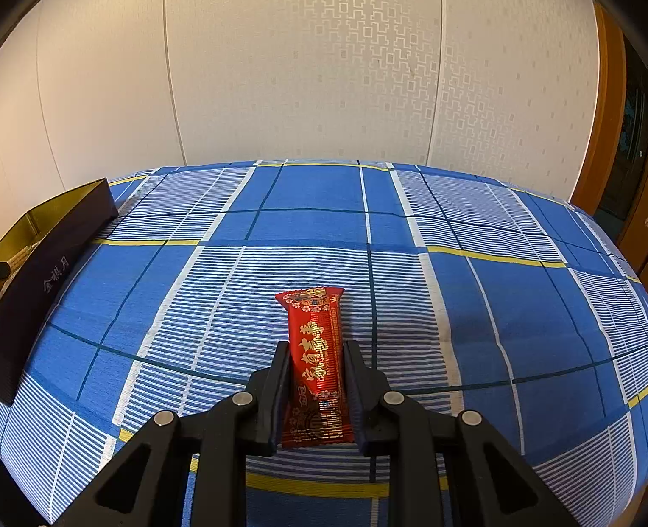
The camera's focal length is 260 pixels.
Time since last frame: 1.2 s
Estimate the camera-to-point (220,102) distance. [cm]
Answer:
roughly 30.4cm
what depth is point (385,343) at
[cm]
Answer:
roughly 12.7cm
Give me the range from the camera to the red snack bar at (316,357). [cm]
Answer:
roughly 10.4cm
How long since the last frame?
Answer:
It has been 1.2 s since the last frame.
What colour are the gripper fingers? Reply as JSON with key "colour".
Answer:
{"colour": "black"}
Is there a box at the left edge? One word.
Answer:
Yes
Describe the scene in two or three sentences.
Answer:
A black two-fingered gripper reaches over a surface covered with blue and white checked fabric, with a shiny wrapped packet between its fingers. A dark open box sits at the left edge. Behind is a pale patterned panel, with brown wood at the right.
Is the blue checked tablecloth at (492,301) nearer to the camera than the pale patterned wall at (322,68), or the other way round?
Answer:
the blue checked tablecloth
